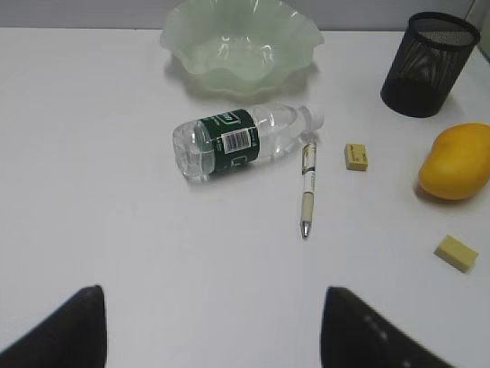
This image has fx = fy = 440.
Left or right: which way does the pen @ (308, 152) travel to reach the mango @ (455, 171) in this shot?
Options: left | right
Answer: right
The bottle @ (213, 144) is the target. Which way does the pen @ (308, 152) have to move in the image to reach it, right or left?
Options: right | left
Answer: left
